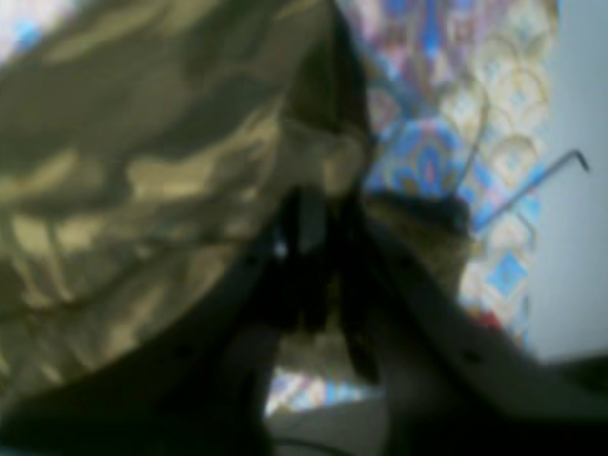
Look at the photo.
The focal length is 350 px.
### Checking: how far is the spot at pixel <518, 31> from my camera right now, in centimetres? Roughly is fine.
21

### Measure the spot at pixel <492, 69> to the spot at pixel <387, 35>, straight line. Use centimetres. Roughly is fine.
7

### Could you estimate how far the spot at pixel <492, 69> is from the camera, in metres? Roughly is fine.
0.22

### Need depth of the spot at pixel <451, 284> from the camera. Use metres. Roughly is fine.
0.25

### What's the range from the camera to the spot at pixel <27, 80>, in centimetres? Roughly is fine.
18

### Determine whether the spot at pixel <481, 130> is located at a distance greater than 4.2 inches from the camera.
yes

